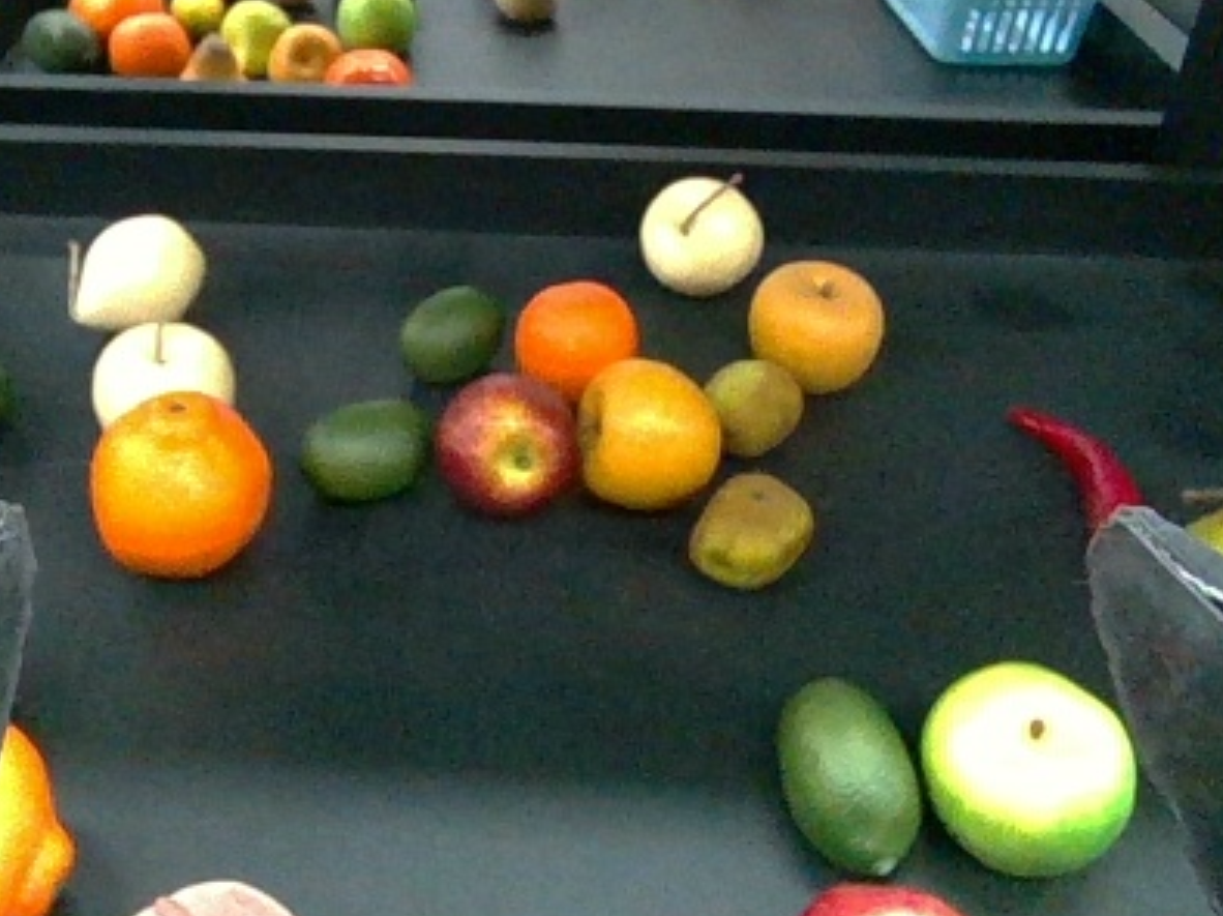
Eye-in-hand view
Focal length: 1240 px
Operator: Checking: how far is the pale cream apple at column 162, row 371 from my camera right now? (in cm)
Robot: 71.9
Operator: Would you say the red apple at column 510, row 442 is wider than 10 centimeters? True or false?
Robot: false
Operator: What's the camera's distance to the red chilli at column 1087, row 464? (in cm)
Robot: 71.7
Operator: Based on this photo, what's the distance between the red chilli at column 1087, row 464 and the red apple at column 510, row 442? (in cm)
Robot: 34.2
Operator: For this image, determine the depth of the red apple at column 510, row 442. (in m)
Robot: 0.677
